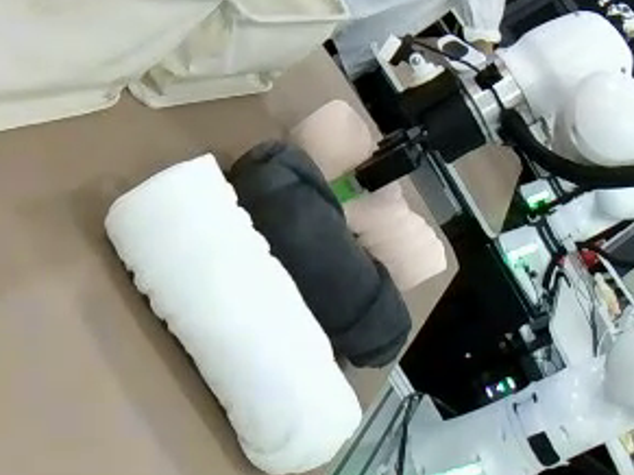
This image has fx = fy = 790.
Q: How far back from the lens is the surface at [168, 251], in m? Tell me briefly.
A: The depth of the surface at [168, 251] is 0.478m.
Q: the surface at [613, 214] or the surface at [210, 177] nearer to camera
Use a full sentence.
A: The surface at [613, 214] and the surface at [210, 177] differ in depth, and the closer of them is the surface at [210, 177].
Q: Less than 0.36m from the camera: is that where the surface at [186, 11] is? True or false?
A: False.
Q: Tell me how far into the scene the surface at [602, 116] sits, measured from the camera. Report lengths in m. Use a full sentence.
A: In camera coordinates, the surface at [602, 116] has a depth of 0.683m.
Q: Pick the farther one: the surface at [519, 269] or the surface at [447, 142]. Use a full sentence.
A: In terms of distance to the camera, between the surface at [519, 269] and the surface at [447, 142] the larger belongs to the surface at [519, 269].
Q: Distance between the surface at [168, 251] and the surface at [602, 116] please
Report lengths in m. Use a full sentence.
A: In the real scene, the surface at [168, 251] and the surface at [602, 116] are separated by 0.423m, point to point.
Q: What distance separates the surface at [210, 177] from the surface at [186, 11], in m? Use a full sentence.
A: The segment joining the surface at [210, 177] and the surface at [186, 11] has a length of 0.110m.
